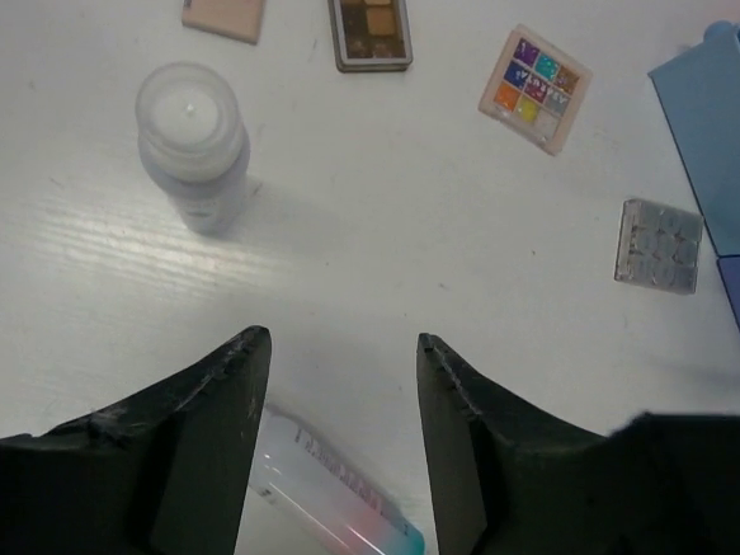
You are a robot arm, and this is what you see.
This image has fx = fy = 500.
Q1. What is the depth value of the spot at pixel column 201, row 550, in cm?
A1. 8.8 cm

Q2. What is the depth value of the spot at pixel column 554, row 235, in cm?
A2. 38.1 cm

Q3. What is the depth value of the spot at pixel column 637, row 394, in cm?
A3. 39.7 cm

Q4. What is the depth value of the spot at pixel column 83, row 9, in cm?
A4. 29.5 cm

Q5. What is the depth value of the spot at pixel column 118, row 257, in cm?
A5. 29.5 cm

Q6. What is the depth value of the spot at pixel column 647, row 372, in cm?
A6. 40.1 cm

